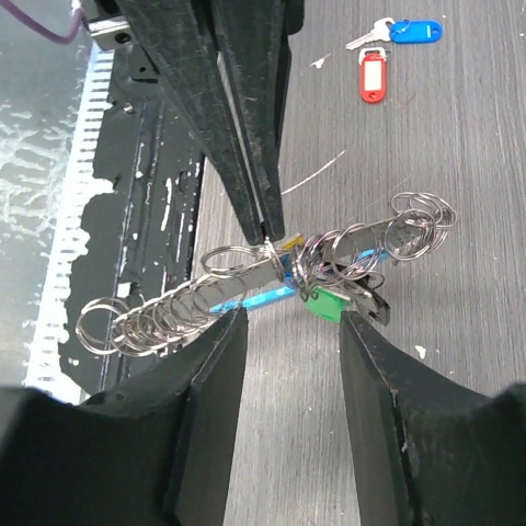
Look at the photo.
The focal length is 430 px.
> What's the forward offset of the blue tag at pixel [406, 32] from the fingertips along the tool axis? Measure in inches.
13.6 inches
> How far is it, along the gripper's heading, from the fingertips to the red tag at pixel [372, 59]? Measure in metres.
0.319 metres
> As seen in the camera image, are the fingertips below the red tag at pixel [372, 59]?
yes
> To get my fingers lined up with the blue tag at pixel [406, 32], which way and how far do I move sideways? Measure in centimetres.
10.3 centimetres to the right
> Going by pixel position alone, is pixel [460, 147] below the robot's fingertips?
no
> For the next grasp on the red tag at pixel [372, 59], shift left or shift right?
right
